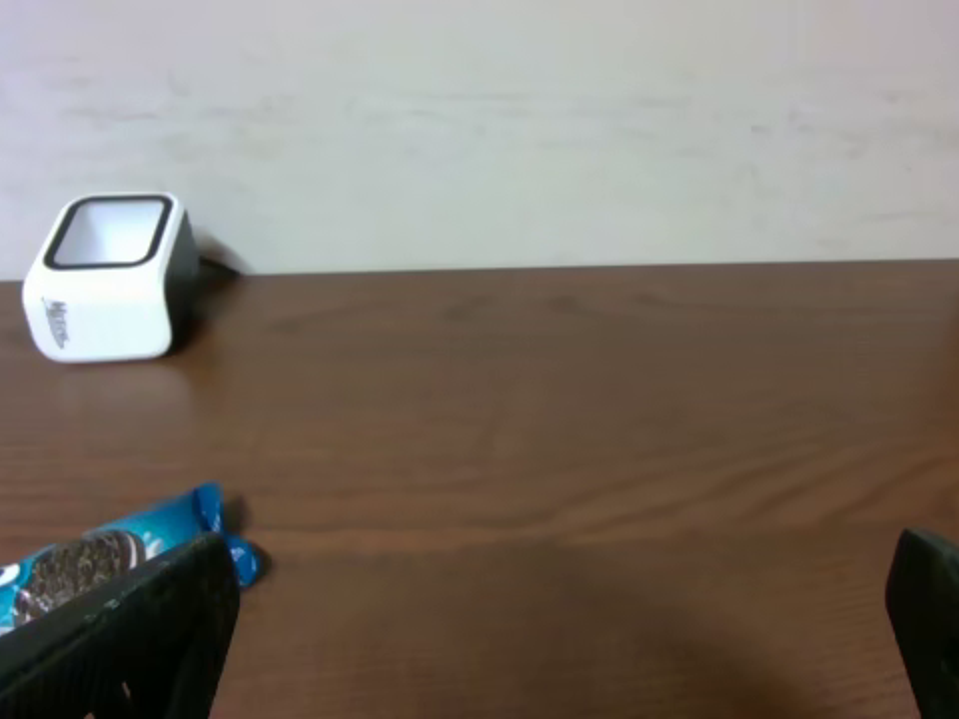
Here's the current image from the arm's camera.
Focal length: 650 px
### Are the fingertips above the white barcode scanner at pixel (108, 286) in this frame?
No.

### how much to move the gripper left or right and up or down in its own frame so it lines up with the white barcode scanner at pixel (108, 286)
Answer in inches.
Move 11.4 in to the left and 2.3 in down.

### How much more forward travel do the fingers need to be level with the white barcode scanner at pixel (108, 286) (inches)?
Approx. 12.7 in.

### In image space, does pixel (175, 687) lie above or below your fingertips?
In the photo, pixel (175, 687) is below the fingertips.

